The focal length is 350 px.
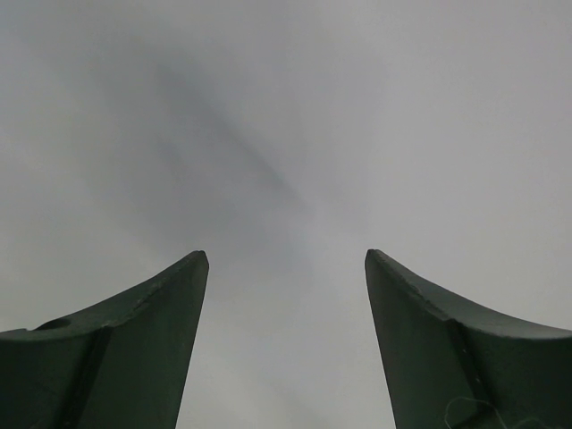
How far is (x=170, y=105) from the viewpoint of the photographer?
7.70 inches

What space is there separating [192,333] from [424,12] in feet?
0.585

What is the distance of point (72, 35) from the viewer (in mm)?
185

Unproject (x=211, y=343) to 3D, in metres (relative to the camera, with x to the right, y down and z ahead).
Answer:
(-0.058, 0.103, 0.262)

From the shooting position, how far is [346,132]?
0.192 metres

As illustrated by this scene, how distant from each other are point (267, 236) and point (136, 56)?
4.99 inches

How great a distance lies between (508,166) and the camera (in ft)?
0.631

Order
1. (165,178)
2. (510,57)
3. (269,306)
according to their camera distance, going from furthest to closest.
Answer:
(269,306)
(165,178)
(510,57)

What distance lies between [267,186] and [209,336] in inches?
5.08

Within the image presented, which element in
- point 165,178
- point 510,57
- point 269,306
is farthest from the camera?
point 269,306

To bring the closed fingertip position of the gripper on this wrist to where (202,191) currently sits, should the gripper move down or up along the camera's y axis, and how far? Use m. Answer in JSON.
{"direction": "up", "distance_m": 0.028}

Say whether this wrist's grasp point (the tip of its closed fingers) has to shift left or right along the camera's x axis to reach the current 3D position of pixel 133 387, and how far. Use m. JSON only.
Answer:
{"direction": "left", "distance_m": 0.034}

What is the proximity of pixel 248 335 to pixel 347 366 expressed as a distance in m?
0.078

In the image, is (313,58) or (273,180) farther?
(273,180)

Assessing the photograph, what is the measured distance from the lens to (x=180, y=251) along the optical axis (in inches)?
9.19

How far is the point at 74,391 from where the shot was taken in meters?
0.060

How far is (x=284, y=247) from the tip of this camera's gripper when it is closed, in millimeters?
79

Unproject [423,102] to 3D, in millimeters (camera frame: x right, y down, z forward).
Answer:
(72, -56, 183)

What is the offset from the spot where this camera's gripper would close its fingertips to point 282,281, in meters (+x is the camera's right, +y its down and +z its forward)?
(-0.001, 0.032, 0.089)

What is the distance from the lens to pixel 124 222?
228 mm

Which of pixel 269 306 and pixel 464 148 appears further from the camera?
pixel 269 306

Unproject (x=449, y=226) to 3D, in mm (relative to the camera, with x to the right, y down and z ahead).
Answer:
(98, 11, 209)

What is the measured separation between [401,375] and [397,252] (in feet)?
0.399

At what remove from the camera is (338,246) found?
0.225 m

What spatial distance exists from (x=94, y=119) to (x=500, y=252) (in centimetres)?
25.8

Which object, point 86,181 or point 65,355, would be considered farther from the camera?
point 86,181

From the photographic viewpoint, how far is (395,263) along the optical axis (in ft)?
0.407
